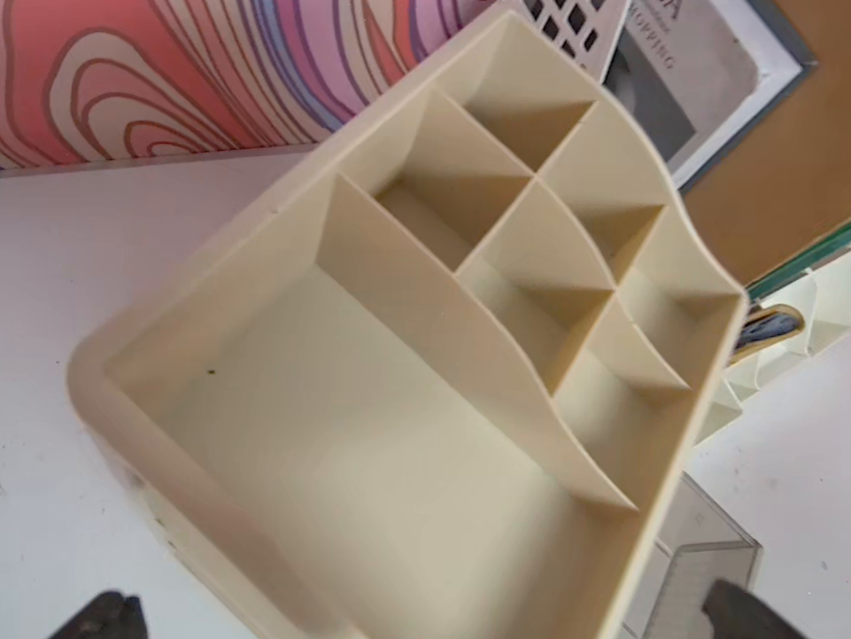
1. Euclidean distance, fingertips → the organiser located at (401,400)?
11.6 cm
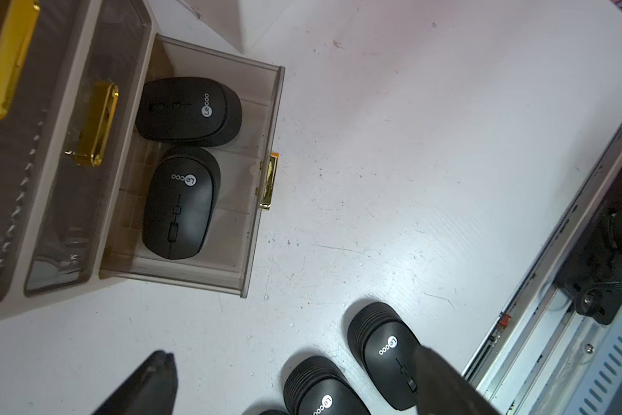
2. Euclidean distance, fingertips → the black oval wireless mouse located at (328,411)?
23.7 cm
